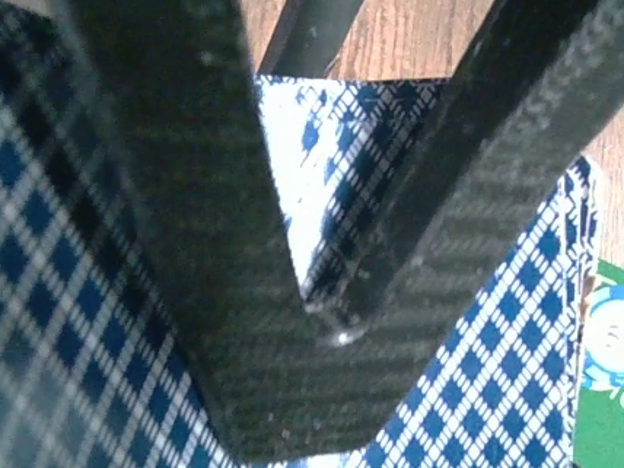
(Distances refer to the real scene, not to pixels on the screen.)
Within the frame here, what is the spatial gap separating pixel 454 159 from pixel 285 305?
0.061ft

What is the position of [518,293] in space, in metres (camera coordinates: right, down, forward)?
(0.023, 0.007, 0.063)

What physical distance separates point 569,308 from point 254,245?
0.039 metres

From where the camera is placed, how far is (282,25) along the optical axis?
111 millimetres

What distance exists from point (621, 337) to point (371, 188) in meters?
0.195

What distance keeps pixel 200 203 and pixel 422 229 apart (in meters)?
0.019

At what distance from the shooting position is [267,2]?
29.8cm

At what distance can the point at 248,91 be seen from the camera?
37mm

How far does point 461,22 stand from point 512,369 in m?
0.253

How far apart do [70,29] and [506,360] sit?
0.176 feet

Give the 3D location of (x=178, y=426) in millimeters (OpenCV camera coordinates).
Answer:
(-14, 20, 59)

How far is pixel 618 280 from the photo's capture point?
0.248 metres

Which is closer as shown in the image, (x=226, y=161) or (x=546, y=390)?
(x=226, y=161)

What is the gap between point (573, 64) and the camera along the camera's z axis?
4.2 cm

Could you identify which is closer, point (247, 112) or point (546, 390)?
point (247, 112)

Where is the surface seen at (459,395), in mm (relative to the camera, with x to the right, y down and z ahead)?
(17, 19, 64)

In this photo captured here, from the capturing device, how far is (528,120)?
0.144ft

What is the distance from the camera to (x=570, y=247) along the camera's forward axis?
62 millimetres

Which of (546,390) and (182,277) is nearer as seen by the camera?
(182,277)

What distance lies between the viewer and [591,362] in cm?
21.4

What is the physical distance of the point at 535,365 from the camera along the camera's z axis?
0.206ft
